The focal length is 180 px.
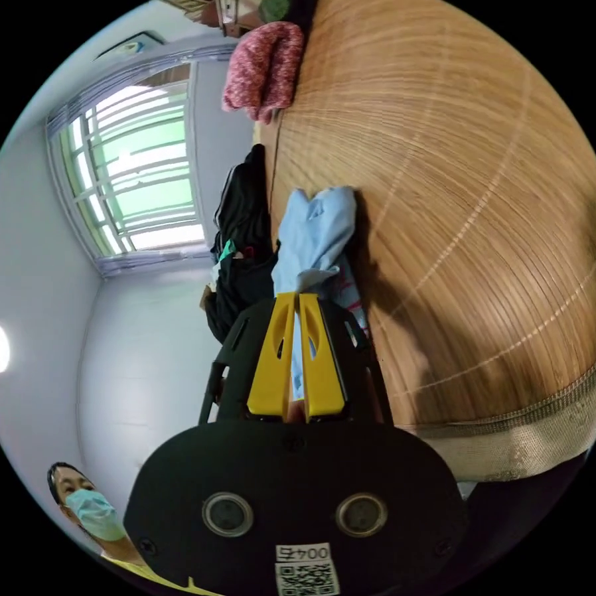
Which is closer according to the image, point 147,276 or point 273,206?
point 273,206

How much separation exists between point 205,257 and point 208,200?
105.7 centimetres

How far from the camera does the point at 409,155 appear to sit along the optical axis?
0.325ft

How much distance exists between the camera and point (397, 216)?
126mm

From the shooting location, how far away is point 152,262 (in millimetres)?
2570

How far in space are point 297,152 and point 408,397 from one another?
508 mm

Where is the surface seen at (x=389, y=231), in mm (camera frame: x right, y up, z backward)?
(76, 56, -138)

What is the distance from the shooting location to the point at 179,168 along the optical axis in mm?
1747

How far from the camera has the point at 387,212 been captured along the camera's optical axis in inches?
5.36

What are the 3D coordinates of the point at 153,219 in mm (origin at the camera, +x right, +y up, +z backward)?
(-2226, 1221, -2179)

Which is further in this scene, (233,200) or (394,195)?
(233,200)

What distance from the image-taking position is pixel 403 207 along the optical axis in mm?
116

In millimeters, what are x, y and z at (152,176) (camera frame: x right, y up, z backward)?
(-1906, 1601, -1658)

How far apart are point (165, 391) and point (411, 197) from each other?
2245 mm

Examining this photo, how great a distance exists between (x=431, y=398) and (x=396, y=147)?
8.09 inches

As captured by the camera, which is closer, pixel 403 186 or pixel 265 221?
pixel 403 186

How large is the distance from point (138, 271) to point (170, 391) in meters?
2.320

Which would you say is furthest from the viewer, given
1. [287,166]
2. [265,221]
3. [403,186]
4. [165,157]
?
[165,157]

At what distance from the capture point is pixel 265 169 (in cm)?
80.0

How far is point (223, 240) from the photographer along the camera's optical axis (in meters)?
0.959

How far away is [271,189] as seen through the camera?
27.33 inches

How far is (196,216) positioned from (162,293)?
1259mm

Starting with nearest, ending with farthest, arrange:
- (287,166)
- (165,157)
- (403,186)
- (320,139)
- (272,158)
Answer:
1. (403,186)
2. (320,139)
3. (287,166)
4. (272,158)
5. (165,157)
